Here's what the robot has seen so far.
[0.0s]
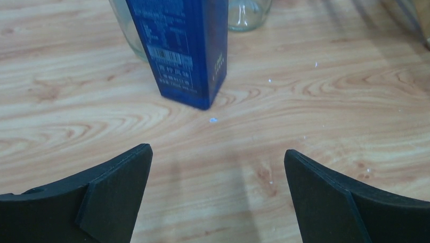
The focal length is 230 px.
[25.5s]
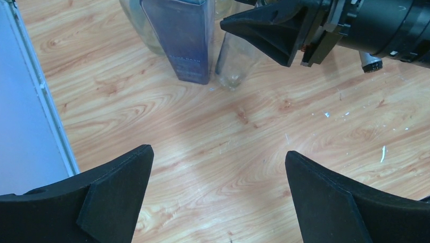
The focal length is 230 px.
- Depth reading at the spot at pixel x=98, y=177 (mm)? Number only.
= 91
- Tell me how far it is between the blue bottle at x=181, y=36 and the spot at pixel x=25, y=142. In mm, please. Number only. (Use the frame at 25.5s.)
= 356
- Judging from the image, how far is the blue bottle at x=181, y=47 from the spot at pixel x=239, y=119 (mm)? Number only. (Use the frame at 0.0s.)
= 99
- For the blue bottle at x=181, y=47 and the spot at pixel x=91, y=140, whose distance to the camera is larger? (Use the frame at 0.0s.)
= spot at pixel x=91, y=140
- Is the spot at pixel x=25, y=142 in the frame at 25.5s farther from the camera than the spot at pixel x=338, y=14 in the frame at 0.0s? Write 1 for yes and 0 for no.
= 1
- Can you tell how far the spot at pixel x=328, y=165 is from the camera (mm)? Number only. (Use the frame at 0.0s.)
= 212
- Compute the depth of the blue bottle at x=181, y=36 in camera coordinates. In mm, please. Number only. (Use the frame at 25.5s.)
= 237
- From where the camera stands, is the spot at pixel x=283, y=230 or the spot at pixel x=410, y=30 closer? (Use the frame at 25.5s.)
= spot at pixel x=410, y=30
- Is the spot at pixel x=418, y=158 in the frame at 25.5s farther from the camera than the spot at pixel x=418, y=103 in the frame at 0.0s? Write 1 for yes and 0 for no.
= 1
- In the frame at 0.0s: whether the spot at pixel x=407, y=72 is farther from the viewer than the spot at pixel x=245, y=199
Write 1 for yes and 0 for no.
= 1
